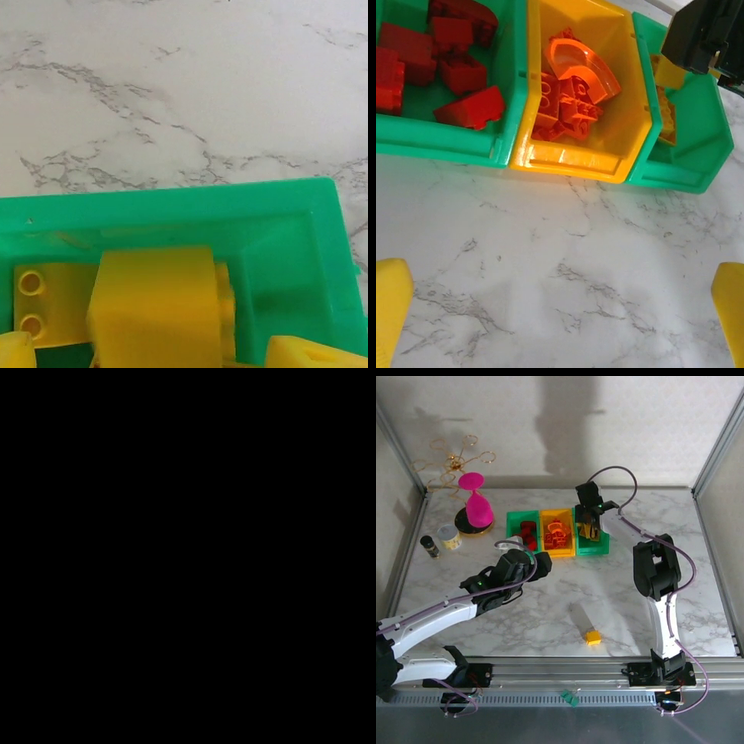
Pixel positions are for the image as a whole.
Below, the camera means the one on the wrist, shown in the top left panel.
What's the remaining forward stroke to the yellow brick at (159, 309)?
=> Approximately 29 millimeters
